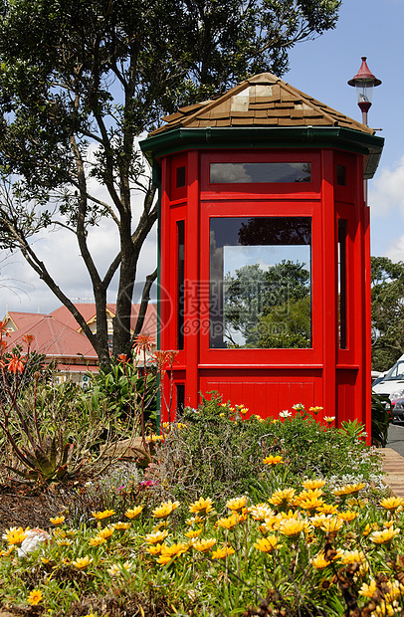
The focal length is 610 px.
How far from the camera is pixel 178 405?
6484 mm

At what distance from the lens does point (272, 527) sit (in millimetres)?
2141

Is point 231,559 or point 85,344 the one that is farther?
point 85,344

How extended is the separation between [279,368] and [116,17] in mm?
9736

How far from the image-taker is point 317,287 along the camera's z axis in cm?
627

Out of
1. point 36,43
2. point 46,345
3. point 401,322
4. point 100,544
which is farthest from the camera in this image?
point 401,322

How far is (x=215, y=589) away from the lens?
232 cm

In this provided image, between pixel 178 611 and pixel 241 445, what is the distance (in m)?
1.84

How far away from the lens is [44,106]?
1238 cm

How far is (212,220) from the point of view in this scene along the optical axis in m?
6.37

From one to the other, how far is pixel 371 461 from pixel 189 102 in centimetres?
1036

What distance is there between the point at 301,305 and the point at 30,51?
9169 millimetres

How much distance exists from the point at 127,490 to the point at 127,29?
1144 cm

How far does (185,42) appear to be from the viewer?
13836 mm

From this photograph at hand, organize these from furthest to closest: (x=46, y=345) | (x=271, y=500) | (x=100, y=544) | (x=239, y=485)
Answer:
1. (x=46, y=345)
2. (x=239, y=485)
3. (x=100, y=544)
4. (x=271, y=500)

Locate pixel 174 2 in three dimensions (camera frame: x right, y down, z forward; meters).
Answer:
(-0.59, -6.59, 13.19)

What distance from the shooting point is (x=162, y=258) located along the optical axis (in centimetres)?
669

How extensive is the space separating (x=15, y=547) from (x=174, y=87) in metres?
12.5

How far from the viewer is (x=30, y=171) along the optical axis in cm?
1399

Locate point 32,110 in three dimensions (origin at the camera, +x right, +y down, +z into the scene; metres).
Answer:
(-3.55, -4.13, 12.79)

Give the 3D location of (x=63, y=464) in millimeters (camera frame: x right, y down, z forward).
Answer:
(-1149, 1289, 5066)

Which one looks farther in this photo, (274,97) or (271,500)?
(274,97)
